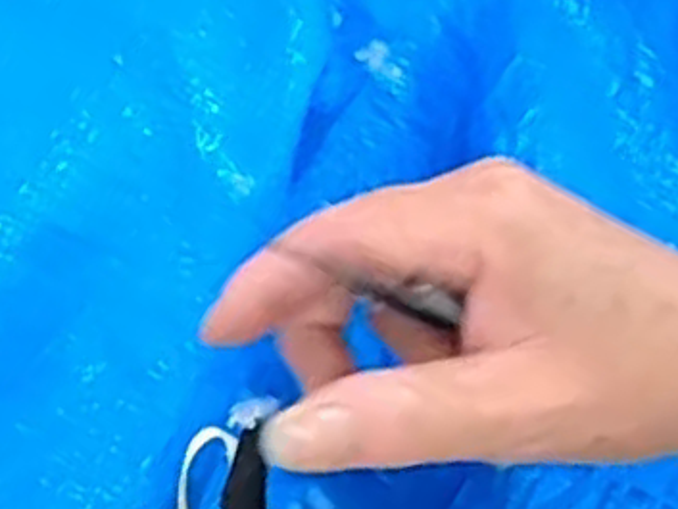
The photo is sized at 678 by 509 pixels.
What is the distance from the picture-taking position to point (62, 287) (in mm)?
359

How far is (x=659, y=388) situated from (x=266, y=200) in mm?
153

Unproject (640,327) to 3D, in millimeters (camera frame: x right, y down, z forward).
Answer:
(65, 15, 257)

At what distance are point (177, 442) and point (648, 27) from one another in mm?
313

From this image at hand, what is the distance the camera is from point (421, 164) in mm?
523

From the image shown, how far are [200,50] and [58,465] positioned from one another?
14.0cm

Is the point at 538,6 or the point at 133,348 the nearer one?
the point at 133,348

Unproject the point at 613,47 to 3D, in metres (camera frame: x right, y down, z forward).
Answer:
(0.128, -0.097, 0.543)

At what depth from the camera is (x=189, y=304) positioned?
0.366 m

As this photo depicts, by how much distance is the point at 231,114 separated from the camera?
1.232ft

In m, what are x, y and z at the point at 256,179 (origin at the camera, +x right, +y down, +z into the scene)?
(-0.027, -0.024, 0.372)

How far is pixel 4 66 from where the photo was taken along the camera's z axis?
1.250ft

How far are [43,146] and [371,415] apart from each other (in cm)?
17.0

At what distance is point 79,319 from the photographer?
361 millimetres

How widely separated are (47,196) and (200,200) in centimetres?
4.8

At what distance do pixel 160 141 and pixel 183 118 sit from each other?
0.035ft

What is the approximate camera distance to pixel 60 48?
384 millimetres

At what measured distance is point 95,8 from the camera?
39.1cm

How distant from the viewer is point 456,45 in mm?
539
